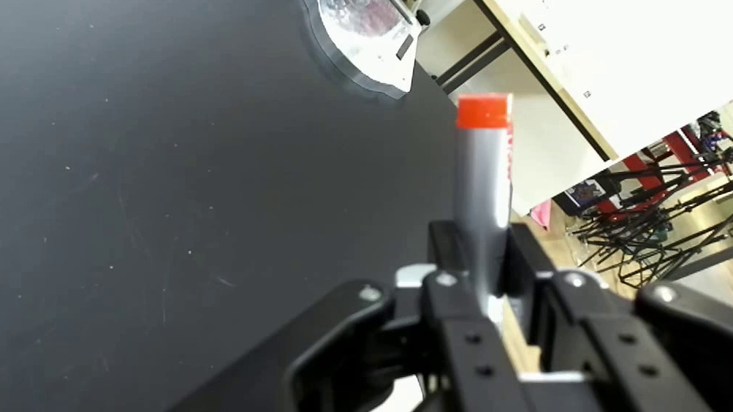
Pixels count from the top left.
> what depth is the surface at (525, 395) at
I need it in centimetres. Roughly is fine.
8
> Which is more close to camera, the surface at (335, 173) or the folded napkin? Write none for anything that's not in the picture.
none
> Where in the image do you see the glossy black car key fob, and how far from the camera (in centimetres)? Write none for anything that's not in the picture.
none
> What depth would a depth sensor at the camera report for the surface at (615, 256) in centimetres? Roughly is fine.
335
